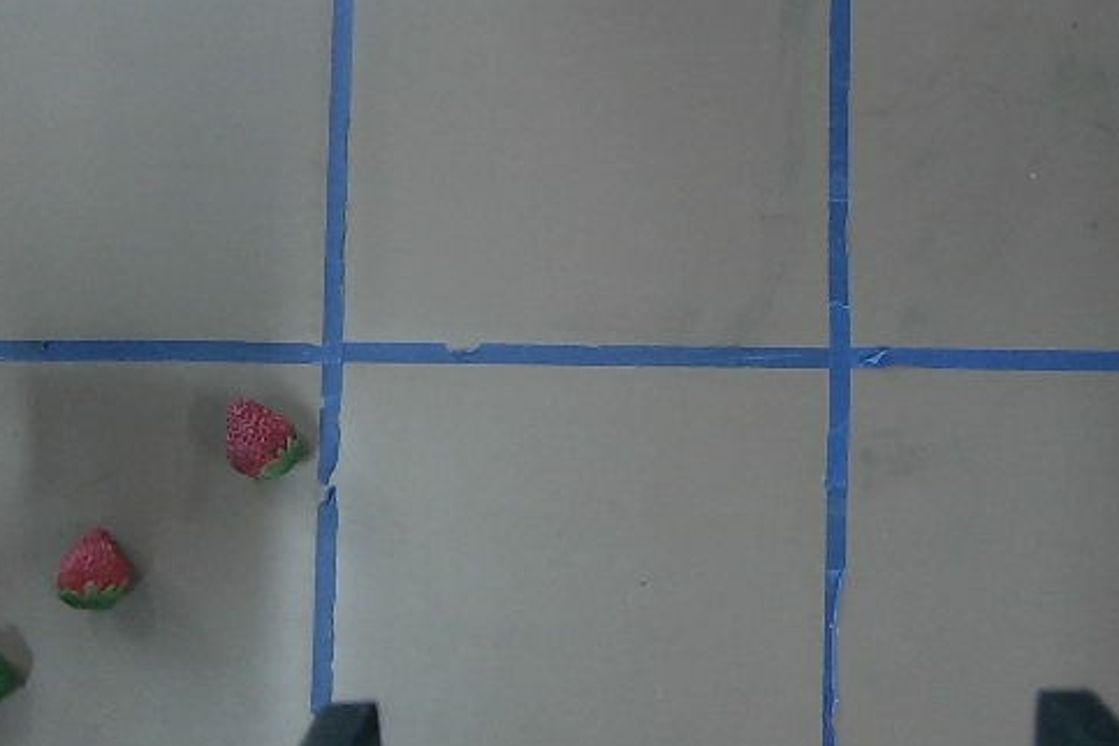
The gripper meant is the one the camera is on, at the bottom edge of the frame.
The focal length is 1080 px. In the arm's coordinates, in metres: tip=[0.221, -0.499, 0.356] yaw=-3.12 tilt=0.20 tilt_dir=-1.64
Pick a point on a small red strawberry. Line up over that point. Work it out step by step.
Small red strawberry: at (262, 448)
Spot straight below the gripper: (643, 529)
Offset right in the picture ≈ -0.172 m
Offset up in the picture ≈ 0.043 m
Picture right, in the arm's axes = (cos(yaw), sin(yaw)) = (cos(-3.12), sin(-3.12)) = (-1.000, -0.022)
Picture up, in the arm's axes = (-sin(yaw), cos(yaw)) = (0.022, -1.000)
Move = offset right × picture right + offset up × picture up = -0.172 × (-1.000, -0.022) + 0.043 × (0.022, -1.000) = (0.173, -0.039) m
Target = tip + move = (0.221, -0.499) + (0.173, -0.039) = (0.394, -0.538) m
Distance to move = √(0.173² + (-0.039)²) = 0.177 m
Already lined up (within 0.02 m)? 0.177 ≥ 0.02, so no
